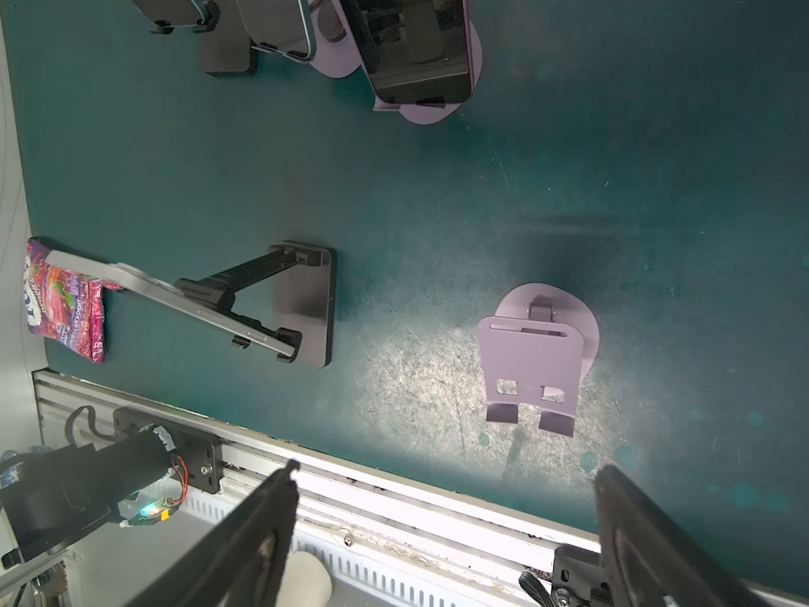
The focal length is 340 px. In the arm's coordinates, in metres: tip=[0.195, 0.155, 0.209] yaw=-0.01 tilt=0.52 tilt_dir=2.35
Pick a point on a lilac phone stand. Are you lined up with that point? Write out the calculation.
Lilac phone stand: at (541, 336)
Going straight down, the gripper lands at: (516, 363)
Offset right in the image ≈ 0.015 m
Offset up in the image ≈ 0.019 m
Image right, in the arm's axes = (cos(yaw), sin(yaw)) = (cos(-0.01), sin(-0.01)) = (1.000, -0.010)
Image up, in the arm's axes = (-sin(yaw), cos(yaw)) = (0.010, 1.000)
Move = offset right × image right + offset up × image up = 0.015 × (1.000, -0.010) + 0.019 × (0.010, 1.000) = (0.015, 0.019) m
Target = tip + move = (0.195, 0.155) + (0.015, 0.019) = (0.210, 0.174) m
Length of the move = √(0.015² + 0.019²) = 0.024 m
Lined up (within 0.02 m)? 0.024 ≥ 0.02, so no
